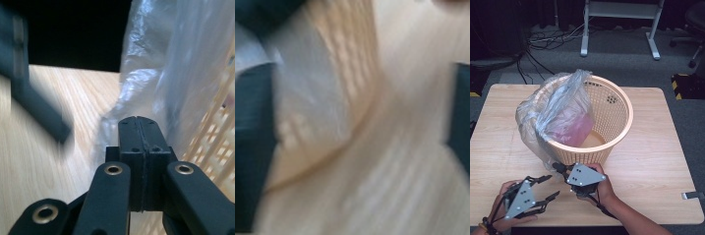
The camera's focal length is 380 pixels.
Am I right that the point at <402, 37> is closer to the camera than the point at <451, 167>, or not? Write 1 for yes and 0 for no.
0

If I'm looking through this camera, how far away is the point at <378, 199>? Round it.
~20 centimetres

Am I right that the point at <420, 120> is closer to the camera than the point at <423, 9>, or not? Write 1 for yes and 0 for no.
1

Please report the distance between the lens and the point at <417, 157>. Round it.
~22 centimetres

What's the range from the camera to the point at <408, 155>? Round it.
~22 centimetres

